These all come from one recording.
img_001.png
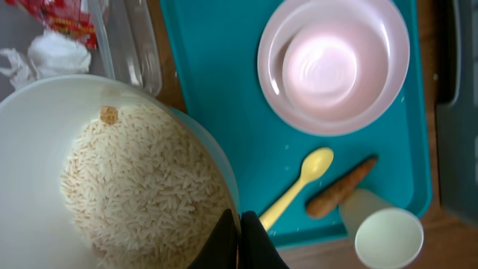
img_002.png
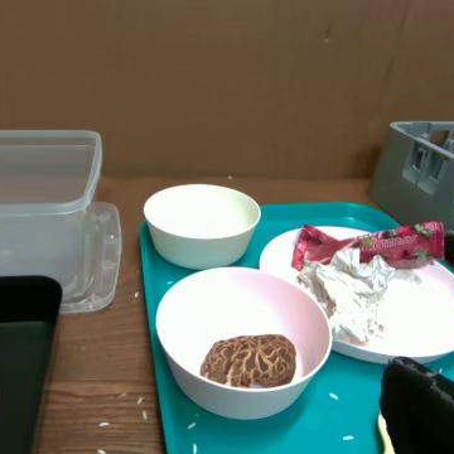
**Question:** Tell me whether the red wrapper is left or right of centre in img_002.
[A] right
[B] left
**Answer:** [A]

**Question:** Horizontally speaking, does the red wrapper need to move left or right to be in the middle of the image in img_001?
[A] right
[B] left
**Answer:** [A]

